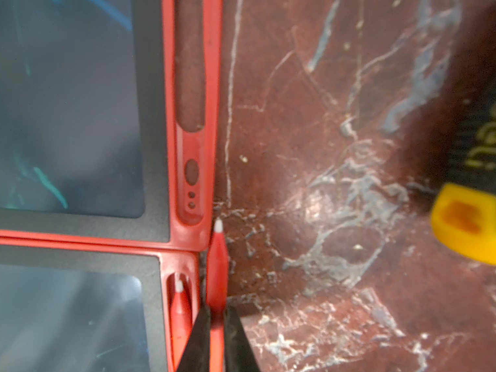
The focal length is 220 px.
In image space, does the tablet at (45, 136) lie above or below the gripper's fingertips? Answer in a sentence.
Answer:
In the 2D image, the tablet at (45, 136) is above the gripper's fingertips.
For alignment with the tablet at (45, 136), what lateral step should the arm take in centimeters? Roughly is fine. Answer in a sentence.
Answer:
Compared with the fingertips, the tablet at (45, 136) sits off to the side by 6cm to the left.
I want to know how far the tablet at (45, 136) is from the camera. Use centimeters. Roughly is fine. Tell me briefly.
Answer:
The tablet at (45, 136) appears at a camera distance of 8cm.
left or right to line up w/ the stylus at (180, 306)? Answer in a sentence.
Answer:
For alignment with the stylus at (180, 306), the direction of travel is left.
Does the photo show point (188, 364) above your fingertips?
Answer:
No.
